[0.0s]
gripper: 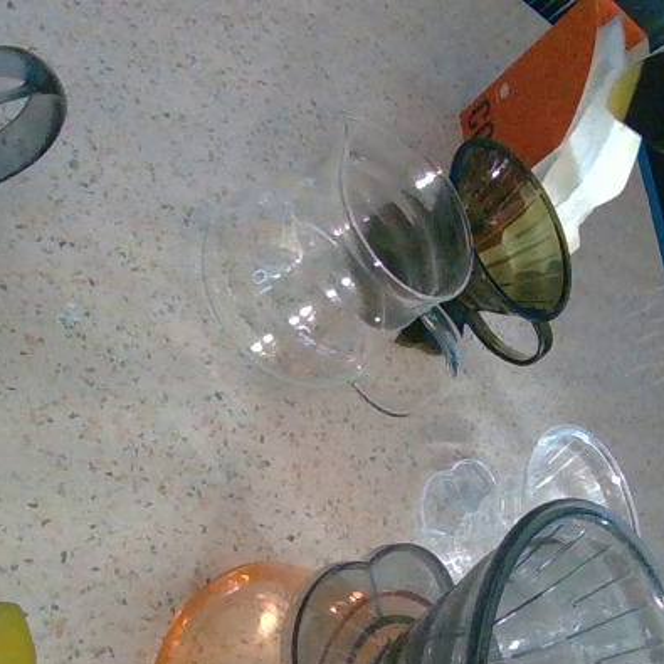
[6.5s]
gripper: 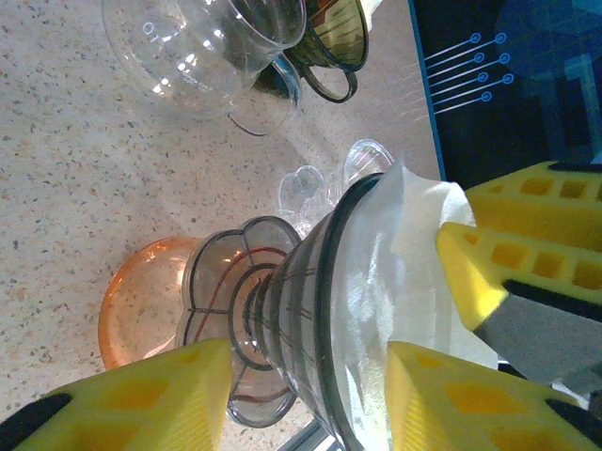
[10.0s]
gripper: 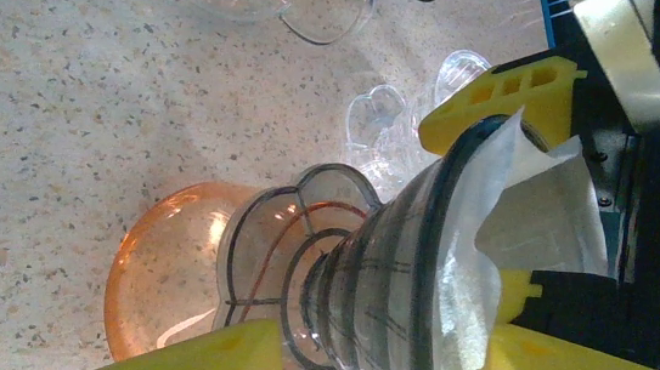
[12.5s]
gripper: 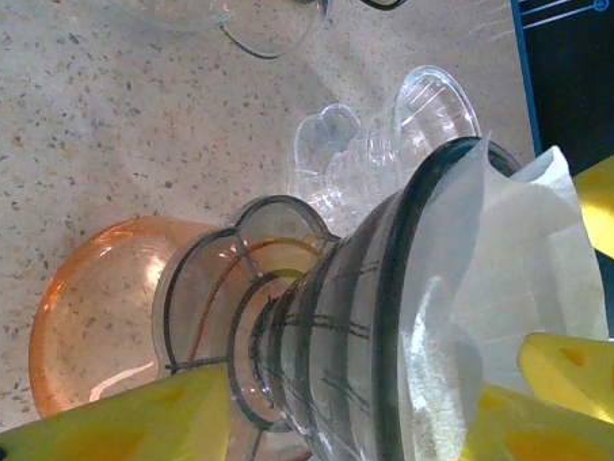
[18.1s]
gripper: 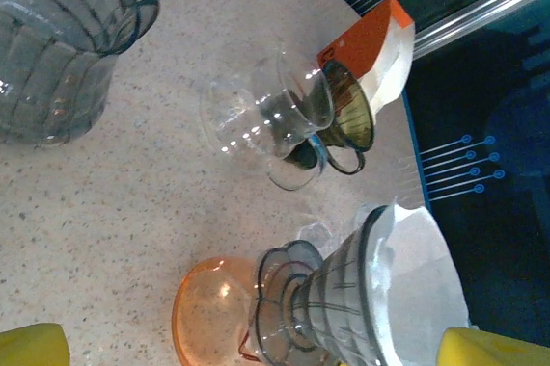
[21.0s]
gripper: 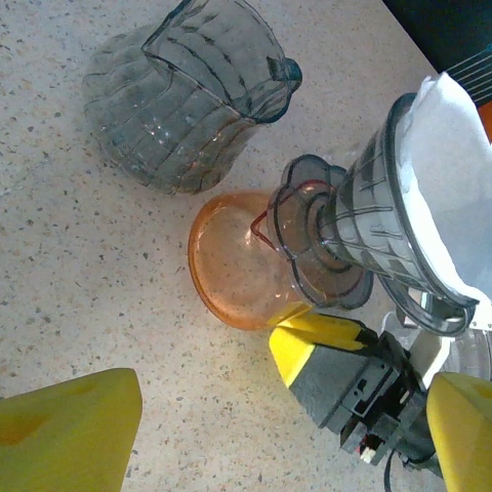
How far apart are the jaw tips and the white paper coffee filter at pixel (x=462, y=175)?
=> My estimate: 16.0cm.
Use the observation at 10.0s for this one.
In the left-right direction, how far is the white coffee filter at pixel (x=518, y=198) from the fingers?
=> About 3.7cm to the right.
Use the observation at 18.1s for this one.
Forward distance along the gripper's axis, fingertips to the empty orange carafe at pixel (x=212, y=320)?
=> Looks like 16.5cm.
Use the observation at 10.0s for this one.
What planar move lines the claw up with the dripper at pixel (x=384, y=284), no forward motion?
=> Translate 0.1cm to the right and 0.8cm up.
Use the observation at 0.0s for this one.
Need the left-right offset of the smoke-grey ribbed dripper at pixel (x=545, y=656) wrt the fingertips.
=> Close to 6.0cm to the right.
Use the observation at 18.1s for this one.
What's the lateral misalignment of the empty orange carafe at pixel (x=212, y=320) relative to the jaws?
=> 3.2cm to the left to line up with the empty orange carafe at pixel (x=212, y=320).
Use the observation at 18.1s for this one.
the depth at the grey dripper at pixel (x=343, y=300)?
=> Approximately 17.8cm.
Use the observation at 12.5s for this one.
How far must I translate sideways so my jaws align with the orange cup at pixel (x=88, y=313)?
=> About 9.6cm to the left.
